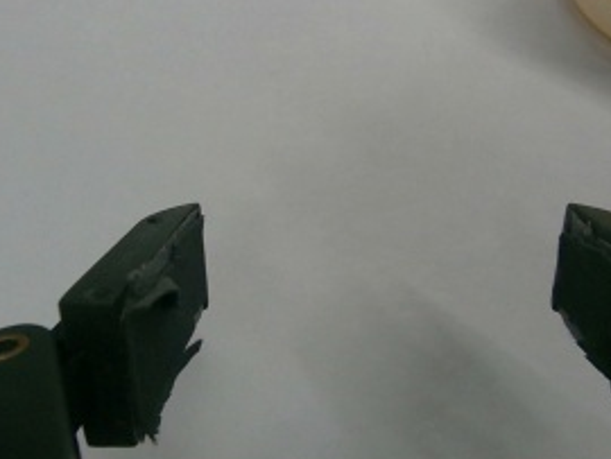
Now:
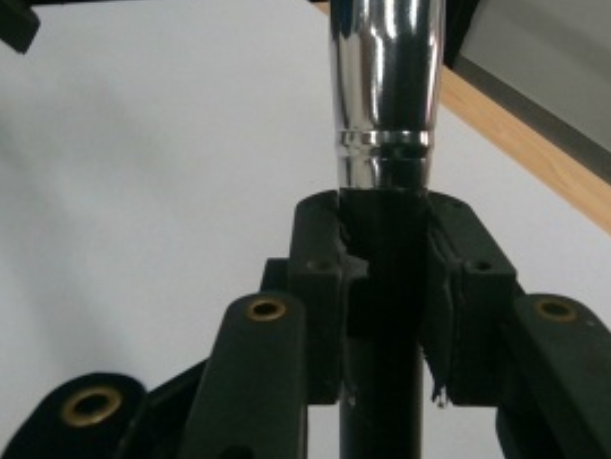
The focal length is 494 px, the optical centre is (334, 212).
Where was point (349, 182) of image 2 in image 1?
moved
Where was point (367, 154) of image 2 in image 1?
moved
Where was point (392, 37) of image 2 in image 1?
out of view
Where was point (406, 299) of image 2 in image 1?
moved
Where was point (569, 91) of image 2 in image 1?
out of view
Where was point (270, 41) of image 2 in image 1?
out of view
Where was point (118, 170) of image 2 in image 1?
out of view
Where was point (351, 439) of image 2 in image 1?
moved
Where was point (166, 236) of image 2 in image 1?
out of view
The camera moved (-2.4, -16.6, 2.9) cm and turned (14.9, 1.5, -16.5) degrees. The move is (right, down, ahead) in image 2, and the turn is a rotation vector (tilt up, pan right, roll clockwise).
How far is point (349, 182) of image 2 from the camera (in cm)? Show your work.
Match in image 1: it moved, so can't triangulate
Depth ≈ 9.6 cm
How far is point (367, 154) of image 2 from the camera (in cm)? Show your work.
Match in image 1: it moved, so can't triangulate
Depth ≈ 9.2 cm
